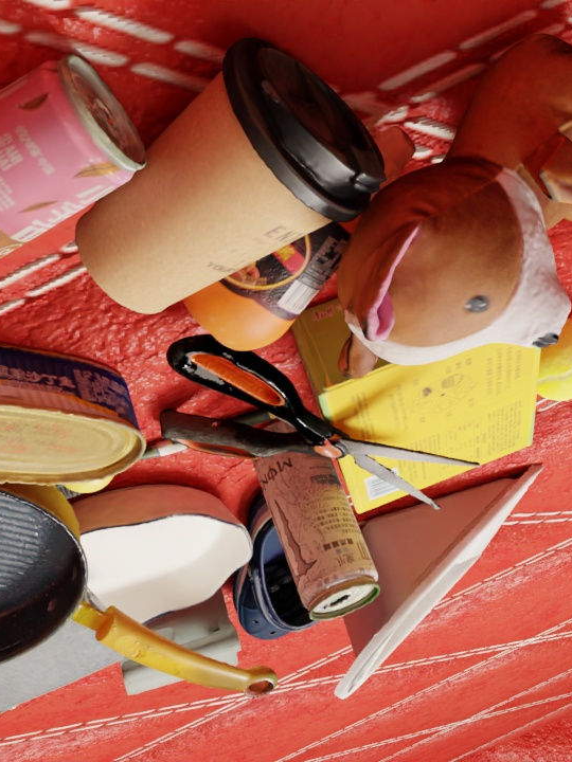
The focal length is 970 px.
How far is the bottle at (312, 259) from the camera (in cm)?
52.8
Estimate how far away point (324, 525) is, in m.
0.697
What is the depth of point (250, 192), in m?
0.415
